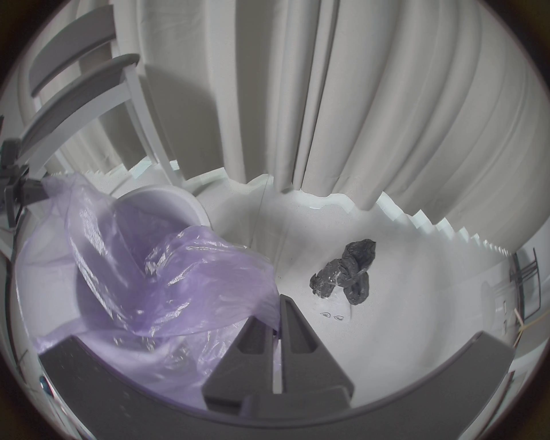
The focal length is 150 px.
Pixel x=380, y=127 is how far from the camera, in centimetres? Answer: 26.8 cm.
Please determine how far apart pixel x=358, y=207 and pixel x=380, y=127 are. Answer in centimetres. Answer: 26.3 cm.
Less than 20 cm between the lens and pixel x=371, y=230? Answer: No.
